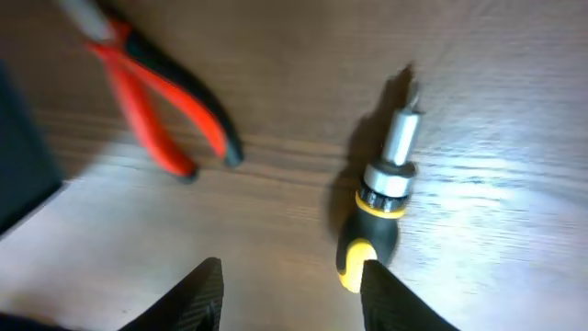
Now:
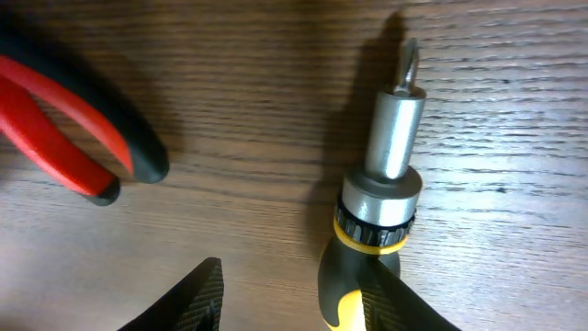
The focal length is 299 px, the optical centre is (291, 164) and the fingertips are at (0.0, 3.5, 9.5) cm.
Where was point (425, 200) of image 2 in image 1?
[426, 188]
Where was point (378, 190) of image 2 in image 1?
[388, 170]
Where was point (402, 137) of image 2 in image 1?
[407, 139]
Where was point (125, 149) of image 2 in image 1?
[223, 142]
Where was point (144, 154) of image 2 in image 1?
[232, 146]
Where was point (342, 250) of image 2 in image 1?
[362, 214]
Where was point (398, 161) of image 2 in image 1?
[403, 154]
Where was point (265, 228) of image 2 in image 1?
[299, 207]
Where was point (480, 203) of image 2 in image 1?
[463, 191]
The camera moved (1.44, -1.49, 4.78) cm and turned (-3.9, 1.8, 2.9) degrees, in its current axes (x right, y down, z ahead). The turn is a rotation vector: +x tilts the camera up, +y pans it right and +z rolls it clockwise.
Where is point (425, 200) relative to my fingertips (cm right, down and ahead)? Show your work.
Match in image 1: (426, 188)
Lens distortion: small
Without the rotation = (426, 188) rotated by (3.9, -1.8, -2.9) degrees = (415, 161)
Shift in y = 161 - 200 = -39 px
Pixels from centre = 161 - 164 = -3 px
Depth = (focal length × move down - pixels from centre × move ahead) / shift = (299 × (-1.49) - (-3) × 4.78) / (-39) = (-445.51 - (-14.34)) / (-39) = -431.17 / (-39) = 11.1 cm
Right of the camera = (x - centre x) × depth / focal length = (425 - 291) × 11.1 / 299 = 5.0 cm
Down from the camera = (y - centre y) × depth / focal length = (200 - 164) × 11.1 / 299 = 1.3 cm
Offset = (right, down, depth) - fingertips = (5.0, 1.3, 11.1) - (0.0, 3.5, 9.5) = (5.0, -2.2, 1.6) cm
Is that point where the fingertips would close? no
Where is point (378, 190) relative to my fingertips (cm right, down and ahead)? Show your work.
Match in image 1: (388, 170)
Lens distortion: small
Without the rotation = (388, 170) rotated by (3.9, -1.8, -2.9) degrees = (378, 145)
Shift in y = 145 - 190 = -45 px
Pixels from centre = 145 - 164 = -19 px
Depth = (focal length × move down - pixels from centre × move ahead) / shift = (299 × (-1.49) - (-19) × 4.78) / (-45) = (-445.51 - (-90.82)) / (-45) = -354.69 / (-45) = 7.9 cm
Right of the camera = (x - centre x) × depth / focal length = (378 - 291) × 7.9 / 299 = 2.3 cm
Down from the camera = (y - centre y) × depth / focal length = (190 - 164) × 7.9 / 299 = 0.7 cm
Offset = (right, down, depth) - fingertips = (2.3, 0.7, 7.9) - (0.0, 3.5, 9.5) = (2.3, -2.8, -1.6) cm
Is that point where the fingertips would close? no
